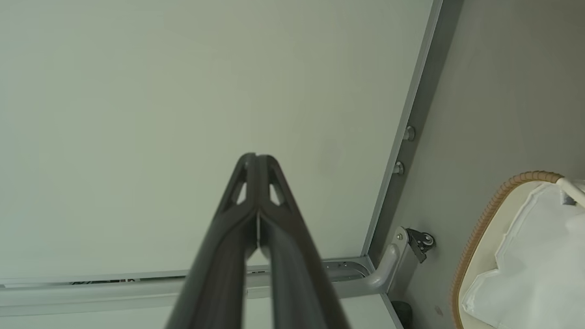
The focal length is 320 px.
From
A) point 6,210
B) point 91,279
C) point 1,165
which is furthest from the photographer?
point 91,279

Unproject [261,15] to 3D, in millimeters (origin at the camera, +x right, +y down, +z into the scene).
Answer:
(-54, -273, 559)

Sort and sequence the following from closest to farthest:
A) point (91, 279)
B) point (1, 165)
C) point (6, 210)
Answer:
point (1, 165)
point (6, 210)
point (91, 279)

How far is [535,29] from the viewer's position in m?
0.515

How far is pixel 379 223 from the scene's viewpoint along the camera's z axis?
102.0 centimetres

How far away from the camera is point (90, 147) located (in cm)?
61.5

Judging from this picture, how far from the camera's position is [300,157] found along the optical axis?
2.475ft

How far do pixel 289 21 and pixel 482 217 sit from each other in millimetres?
435

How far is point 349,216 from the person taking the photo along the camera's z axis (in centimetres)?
89.5

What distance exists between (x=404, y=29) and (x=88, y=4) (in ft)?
1.924

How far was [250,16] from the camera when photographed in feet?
1.824

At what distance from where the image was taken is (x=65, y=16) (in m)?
0.475

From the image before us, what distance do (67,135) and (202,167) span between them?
28.8 centimetres

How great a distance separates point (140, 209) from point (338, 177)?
0.487 meters

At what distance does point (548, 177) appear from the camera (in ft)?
1.184

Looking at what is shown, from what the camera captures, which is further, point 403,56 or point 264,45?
point 403,56

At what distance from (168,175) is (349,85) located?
0.447 m

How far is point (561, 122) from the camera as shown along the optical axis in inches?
19.43

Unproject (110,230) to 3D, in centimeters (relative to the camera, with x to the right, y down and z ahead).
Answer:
(-45.1, 16.7, 74.9)

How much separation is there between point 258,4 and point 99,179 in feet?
1.657

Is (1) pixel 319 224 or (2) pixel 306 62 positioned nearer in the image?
(2) pixel 306 62

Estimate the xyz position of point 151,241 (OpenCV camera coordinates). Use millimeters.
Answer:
(-364, 202, 798)
